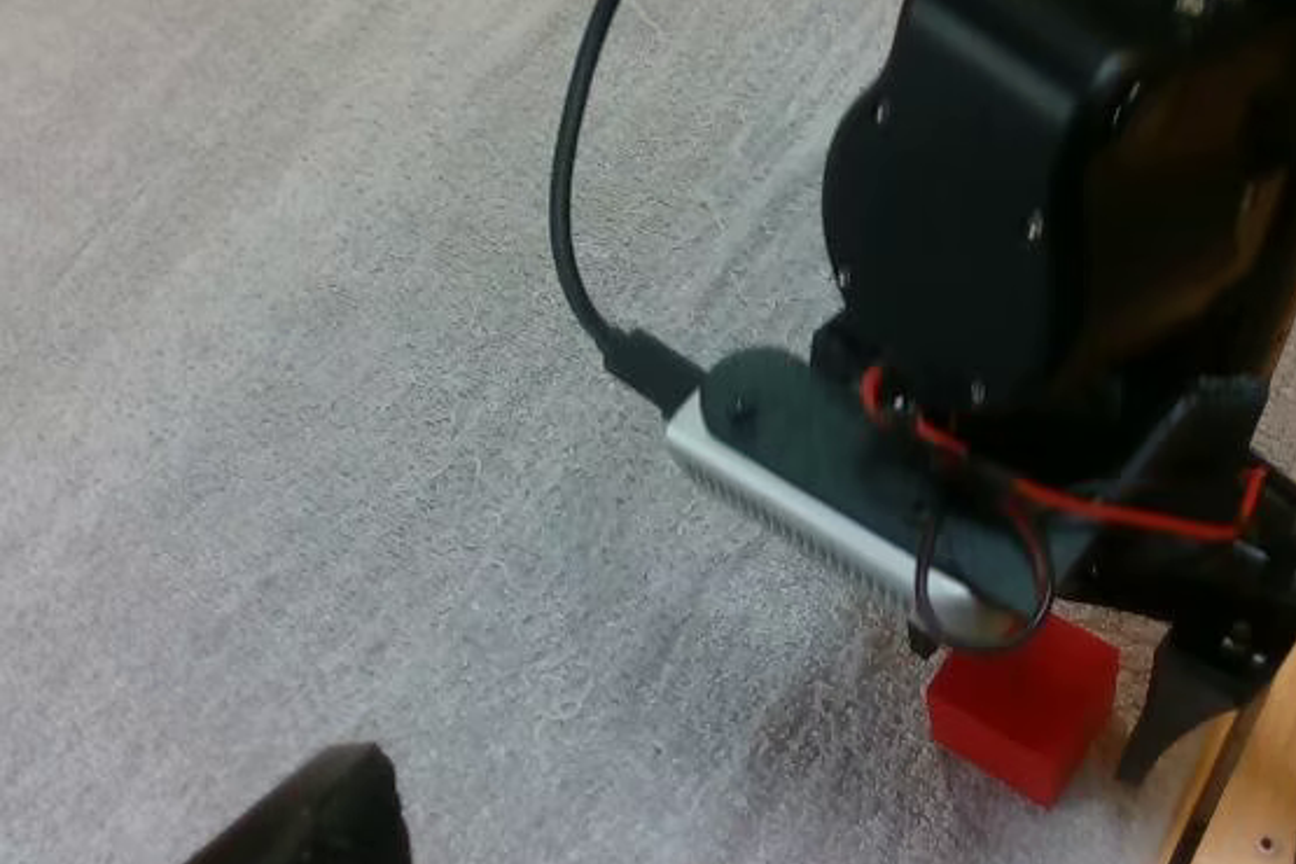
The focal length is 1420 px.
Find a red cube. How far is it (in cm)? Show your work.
Pixel: (1023, 711)
Endpoints: (980, 766), (1066, 621)
Size in the image = sqrt((1066 - 980)^2 + (766 - 621)^2) = 169 px
Physical size ≈ 4.9 cm
Distance from the camera = focal length * physical size / size in the image = 1420 * 4.9 / 169 = 41.2 cm
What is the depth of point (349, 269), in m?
0.551
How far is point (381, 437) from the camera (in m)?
0.505
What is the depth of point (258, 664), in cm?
46.2
